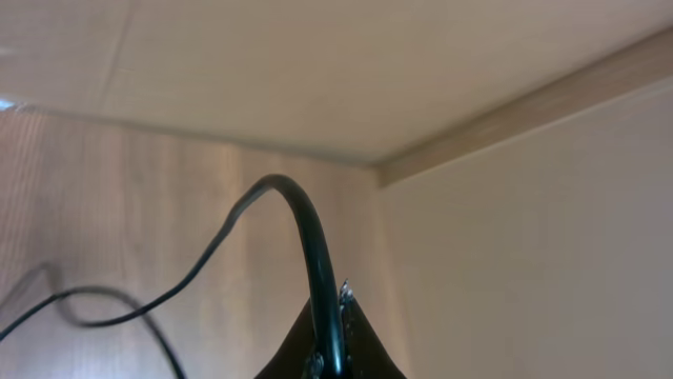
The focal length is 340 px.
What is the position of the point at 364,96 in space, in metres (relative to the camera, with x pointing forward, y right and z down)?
(0.576, 0.045, -0.158)

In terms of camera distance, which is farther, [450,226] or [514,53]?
[450,226]

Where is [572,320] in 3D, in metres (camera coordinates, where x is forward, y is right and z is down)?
(0.536, 0.373, 0.207)

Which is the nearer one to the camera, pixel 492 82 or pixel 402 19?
pixel 402 19

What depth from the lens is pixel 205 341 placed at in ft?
1.660

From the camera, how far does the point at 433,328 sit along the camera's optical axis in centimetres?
71.9

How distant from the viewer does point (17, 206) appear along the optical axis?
419 millimetres

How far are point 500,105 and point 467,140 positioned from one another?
8.9 centimetres

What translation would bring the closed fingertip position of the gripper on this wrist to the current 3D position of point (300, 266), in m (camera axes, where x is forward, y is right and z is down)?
(0.555, -0.070, 0.112)

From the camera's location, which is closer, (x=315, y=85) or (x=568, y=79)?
(x=315, y=85)

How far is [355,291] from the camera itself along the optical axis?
2.352ft

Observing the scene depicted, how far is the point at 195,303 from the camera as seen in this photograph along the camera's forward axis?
51.3cm

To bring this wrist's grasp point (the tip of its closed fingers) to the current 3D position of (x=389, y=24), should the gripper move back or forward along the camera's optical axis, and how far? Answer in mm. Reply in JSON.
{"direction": "forward", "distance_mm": 332}

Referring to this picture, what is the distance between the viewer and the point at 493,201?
651 mm

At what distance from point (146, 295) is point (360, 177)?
1.693ft

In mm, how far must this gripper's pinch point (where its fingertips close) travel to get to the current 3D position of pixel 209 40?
407

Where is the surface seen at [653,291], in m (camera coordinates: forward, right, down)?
(0.468, 0.437, 0.139)

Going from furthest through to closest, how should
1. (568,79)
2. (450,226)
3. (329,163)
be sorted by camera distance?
(329,163), (450,226), (568,79)

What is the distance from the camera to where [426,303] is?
74.0 centimetres

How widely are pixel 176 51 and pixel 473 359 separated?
0.713 meters

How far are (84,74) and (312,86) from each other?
11.74 inches

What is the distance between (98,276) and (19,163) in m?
0.174

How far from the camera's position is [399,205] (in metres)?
0.823

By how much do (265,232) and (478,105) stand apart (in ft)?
1.556

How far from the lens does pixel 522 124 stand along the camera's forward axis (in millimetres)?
624

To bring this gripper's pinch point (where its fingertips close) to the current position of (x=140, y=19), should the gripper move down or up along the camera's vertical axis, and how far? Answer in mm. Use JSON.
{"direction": "up", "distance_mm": 217}

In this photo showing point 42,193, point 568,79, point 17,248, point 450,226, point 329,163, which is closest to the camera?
point 17,248
